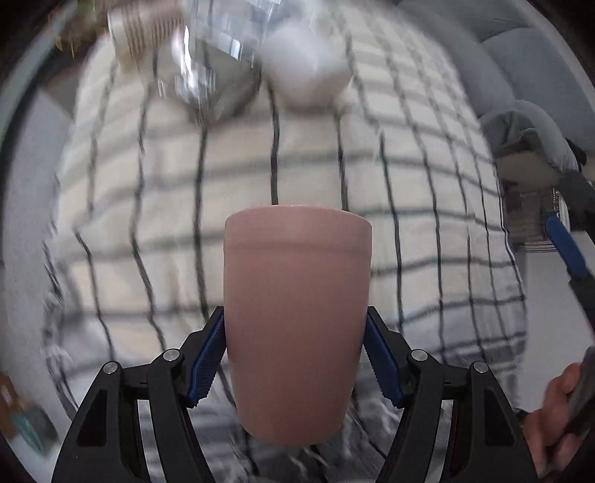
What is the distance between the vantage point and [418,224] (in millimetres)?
235

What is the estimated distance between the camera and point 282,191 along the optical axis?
0.204 m

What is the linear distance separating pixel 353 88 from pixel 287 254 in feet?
0.869

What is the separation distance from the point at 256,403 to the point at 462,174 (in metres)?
0.364

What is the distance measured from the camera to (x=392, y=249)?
0.226 metres

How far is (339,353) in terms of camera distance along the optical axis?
87mm

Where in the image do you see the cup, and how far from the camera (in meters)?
(298, 319), 0.081 meters

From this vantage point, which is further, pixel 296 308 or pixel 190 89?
pixel 190 89

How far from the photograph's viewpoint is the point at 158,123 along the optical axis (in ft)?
0.587

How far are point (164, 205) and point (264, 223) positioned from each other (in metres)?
0.150

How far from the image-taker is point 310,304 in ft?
0.266

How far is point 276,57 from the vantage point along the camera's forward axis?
0.500 feet

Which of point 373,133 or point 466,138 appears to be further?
point 466,138

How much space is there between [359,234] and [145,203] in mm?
192

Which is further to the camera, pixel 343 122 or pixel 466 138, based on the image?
pixel 466 138

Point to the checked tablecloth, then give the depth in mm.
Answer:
[428,230], 237 mm

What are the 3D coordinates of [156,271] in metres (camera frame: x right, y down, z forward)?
(-0.125, 0.017, 0.179)

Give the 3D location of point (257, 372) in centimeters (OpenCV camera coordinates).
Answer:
(-1.6, 5.1, 8.7)

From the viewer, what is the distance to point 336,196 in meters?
0.214
